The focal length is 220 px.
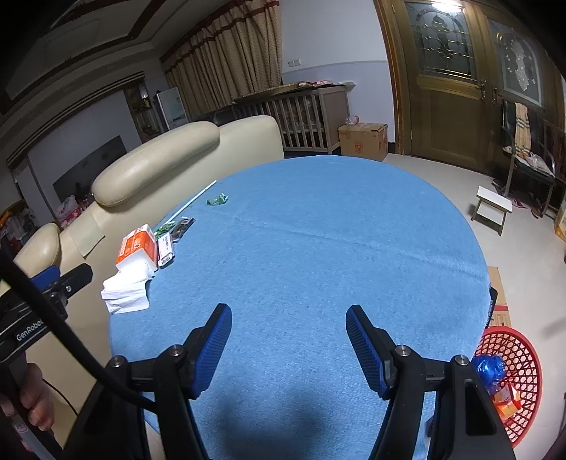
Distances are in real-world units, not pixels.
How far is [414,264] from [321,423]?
0.27 meters

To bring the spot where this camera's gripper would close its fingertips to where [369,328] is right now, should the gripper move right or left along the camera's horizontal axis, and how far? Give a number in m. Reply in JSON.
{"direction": "right", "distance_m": 0.036}

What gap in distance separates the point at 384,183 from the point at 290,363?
0.49m

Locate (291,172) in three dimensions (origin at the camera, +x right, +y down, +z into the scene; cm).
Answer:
(1.7, -24.6, 66.6)

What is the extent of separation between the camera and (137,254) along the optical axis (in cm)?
39.0

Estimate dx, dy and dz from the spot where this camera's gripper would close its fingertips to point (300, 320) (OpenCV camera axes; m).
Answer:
(0.018, 0.061, 0.159)

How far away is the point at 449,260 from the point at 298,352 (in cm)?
28.3

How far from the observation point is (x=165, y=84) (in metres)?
2.91

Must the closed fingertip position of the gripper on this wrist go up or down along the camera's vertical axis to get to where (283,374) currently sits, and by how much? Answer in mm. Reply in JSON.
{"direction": "down", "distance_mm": 116}

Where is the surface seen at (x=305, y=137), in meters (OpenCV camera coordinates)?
(0.197, -1.131, 1.994)

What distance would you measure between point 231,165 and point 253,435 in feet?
2.82

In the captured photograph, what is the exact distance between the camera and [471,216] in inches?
45.50

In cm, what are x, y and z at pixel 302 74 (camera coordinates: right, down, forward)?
(20.4, -214.3, 203.0)

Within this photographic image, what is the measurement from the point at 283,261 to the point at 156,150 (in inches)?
21.76

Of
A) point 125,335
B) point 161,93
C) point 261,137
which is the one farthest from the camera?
point 161,93

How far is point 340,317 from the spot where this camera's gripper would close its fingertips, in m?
0.17

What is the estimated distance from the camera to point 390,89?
5.386ft

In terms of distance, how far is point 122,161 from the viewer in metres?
0.49

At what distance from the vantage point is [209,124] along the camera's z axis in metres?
0.70

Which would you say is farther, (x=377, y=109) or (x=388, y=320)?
(x=377, y=109)

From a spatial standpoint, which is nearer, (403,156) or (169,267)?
(169,267)

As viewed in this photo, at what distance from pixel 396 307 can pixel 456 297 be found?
102 millimetres

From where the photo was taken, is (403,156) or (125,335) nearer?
(125,335)

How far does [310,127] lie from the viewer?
1887 mm

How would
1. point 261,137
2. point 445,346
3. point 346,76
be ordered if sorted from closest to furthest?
point 445,346 < point 261,137 < point 346,76

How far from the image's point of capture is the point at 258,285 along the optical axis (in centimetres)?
35.1

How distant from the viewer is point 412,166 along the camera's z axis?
1.85 metres
